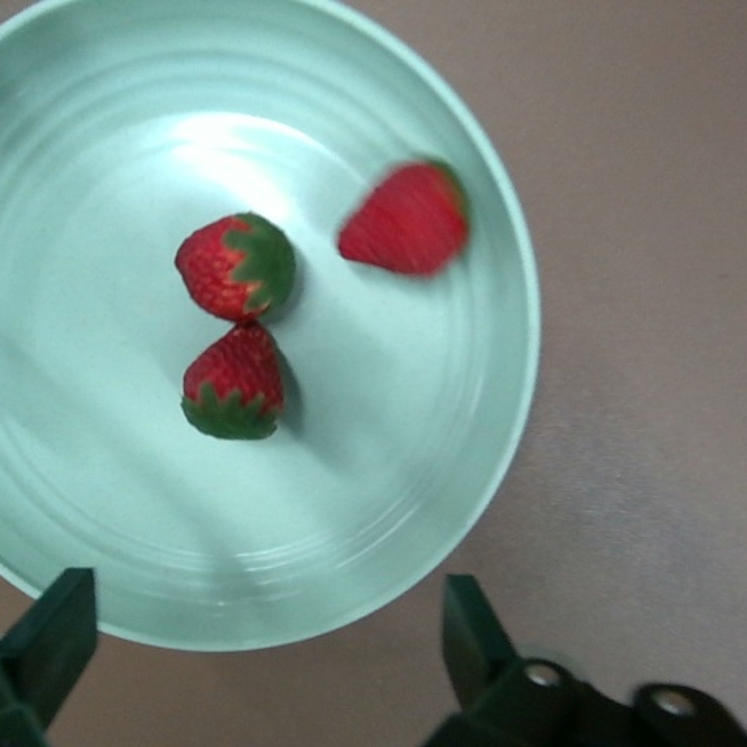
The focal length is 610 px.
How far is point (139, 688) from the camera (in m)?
0.23
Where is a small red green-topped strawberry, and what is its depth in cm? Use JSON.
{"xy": [232, 385], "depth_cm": 17.2}
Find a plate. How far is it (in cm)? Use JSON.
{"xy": [35, 330], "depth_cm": 20.0}
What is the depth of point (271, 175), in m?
0.19
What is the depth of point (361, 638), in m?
0.22
